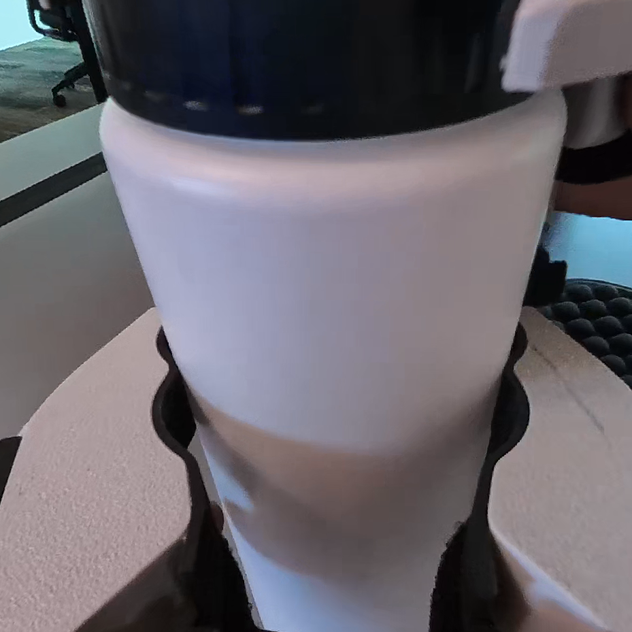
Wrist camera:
The depth of the spot at pixel (x=203, y=352) is 8.7 cm.
The distance between the lens and the spot at pixel (x=239, y=211) is 6.7 cm.
Of the spot at pixel (x=15, y=213) and the spot at pixel (x=426, y=486), the lower depth value goes to the spot at pixel (x=426, y=486).
Along the camera's viewing axis, the spot at pixel (x=270, y=339) is 7.8 cm out.
From where the picture was taken, the spot at pixel (x=69, y=555) is about 6.9 cm away.
The spot at pixel (x=15, y=213) lies at a distance from the spot at pixel (x=36, y=462) of about 50.1 cm.
